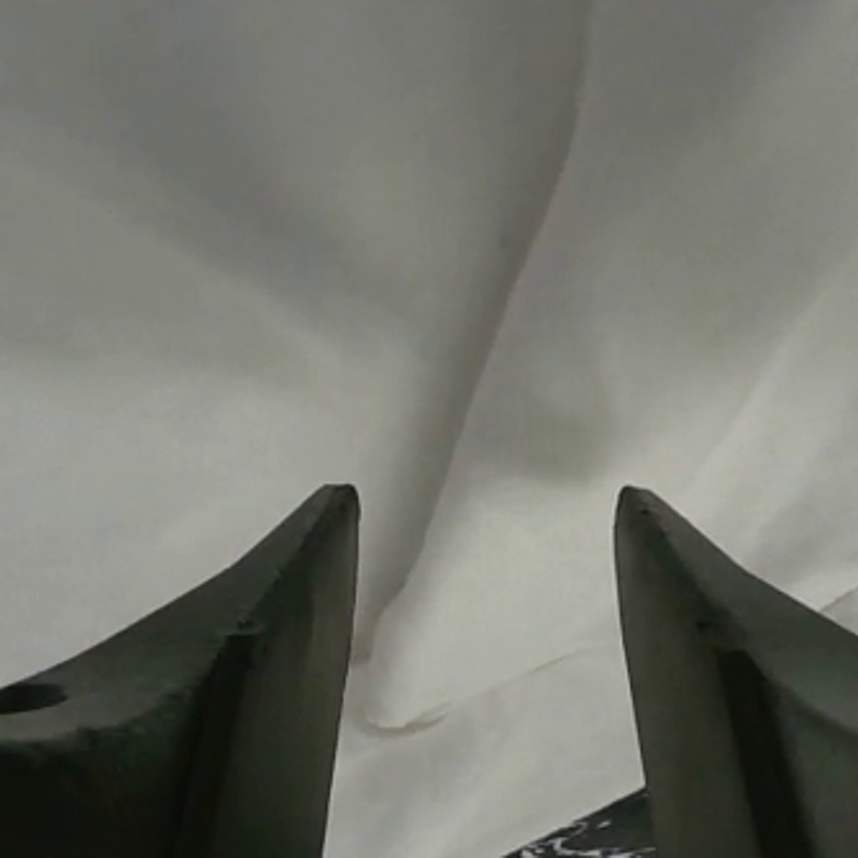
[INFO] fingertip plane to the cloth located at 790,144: 3.2 centimeters
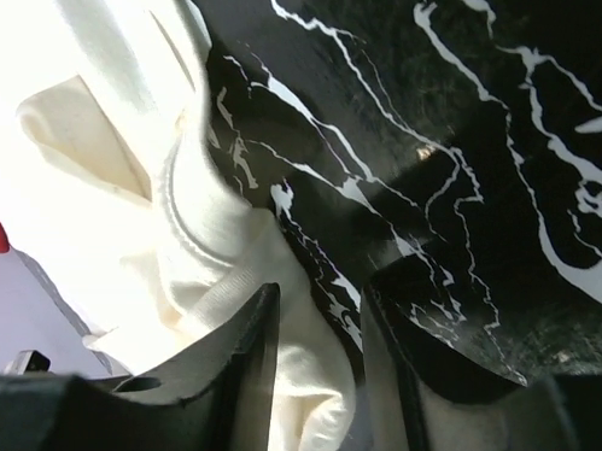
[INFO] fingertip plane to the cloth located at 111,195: 6.2 centimeters
